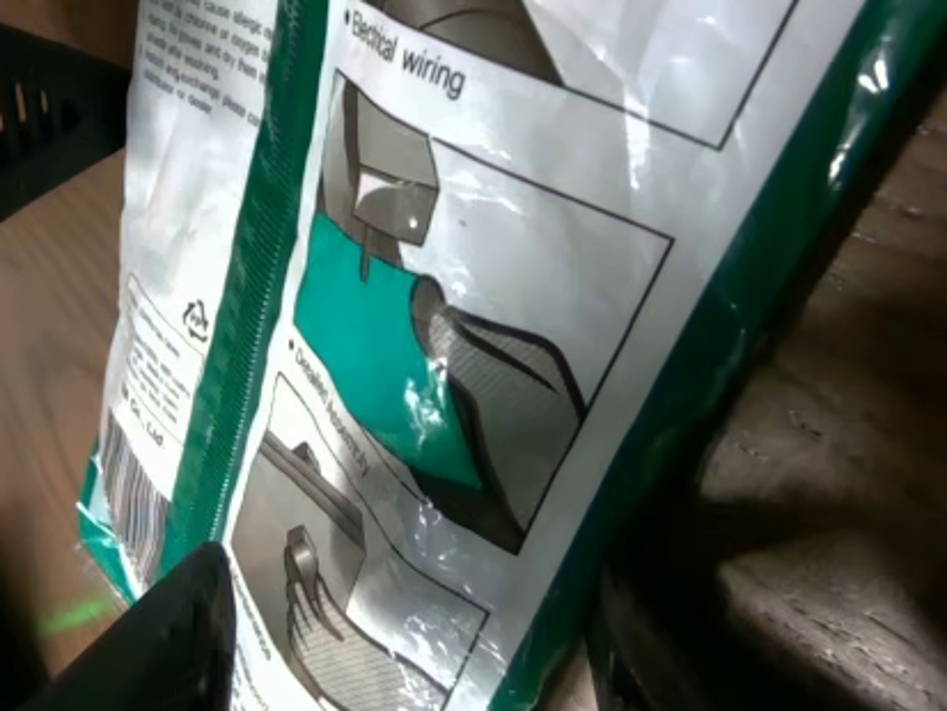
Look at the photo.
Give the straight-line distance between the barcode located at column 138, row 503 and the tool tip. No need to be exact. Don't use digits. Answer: Eighty-three millimetres
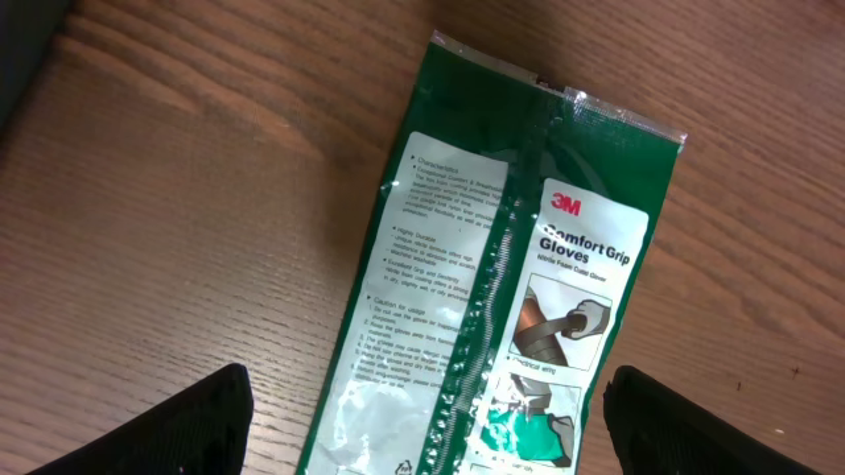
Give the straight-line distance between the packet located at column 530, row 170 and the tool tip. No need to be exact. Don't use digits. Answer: One hundred forty-one millimetres
